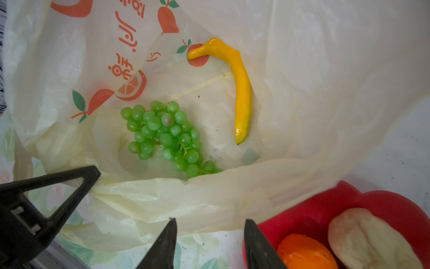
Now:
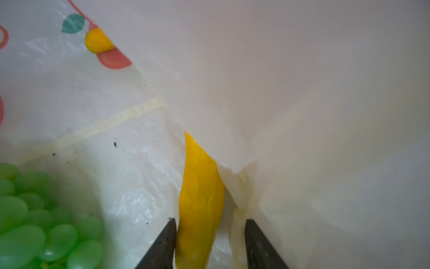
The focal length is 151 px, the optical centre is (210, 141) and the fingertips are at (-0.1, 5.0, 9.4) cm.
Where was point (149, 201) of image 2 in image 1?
[215, 118]
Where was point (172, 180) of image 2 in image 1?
[225, 110]
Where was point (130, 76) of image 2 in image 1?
[204, 69]
